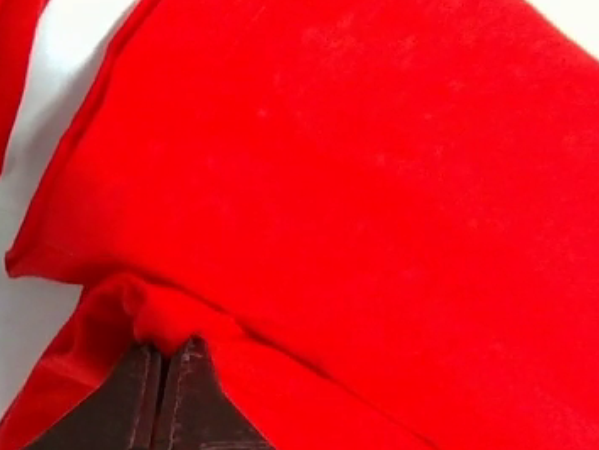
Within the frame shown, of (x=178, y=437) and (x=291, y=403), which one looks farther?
(x=291, y=403)

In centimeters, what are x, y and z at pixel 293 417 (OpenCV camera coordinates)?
(-0.2, 5.7, 19.6)

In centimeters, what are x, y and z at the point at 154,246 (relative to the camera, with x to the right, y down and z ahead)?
(-3.8, 0.5, 17.0)

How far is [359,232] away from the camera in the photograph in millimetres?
191

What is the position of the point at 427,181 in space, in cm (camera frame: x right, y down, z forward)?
(3.5, -1.2, 19.5)

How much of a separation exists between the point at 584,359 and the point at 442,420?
51mm

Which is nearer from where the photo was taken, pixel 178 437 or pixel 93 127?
pixel 178 437

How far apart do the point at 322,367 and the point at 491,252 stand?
60mm

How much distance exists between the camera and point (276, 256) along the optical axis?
18.4 centimetres

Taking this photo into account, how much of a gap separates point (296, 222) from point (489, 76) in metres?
0.066

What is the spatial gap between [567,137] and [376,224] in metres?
0.062

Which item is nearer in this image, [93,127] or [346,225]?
[93,127]

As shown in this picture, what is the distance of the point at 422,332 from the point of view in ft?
0.667

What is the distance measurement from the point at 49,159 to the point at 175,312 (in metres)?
0.050

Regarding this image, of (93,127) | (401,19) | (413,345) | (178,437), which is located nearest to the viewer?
(178,437)

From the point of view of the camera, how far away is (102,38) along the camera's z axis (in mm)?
158

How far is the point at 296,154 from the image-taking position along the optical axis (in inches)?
7.13

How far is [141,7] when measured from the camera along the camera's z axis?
0.159 m

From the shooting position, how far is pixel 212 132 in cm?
17.2

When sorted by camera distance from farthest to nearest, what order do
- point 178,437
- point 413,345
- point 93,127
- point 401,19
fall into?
point 413,345 → point 401,19 → point 93,127 → point 178,437

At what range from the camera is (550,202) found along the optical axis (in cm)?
20.9

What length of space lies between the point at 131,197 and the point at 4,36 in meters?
0.048

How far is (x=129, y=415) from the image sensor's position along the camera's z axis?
0.092m
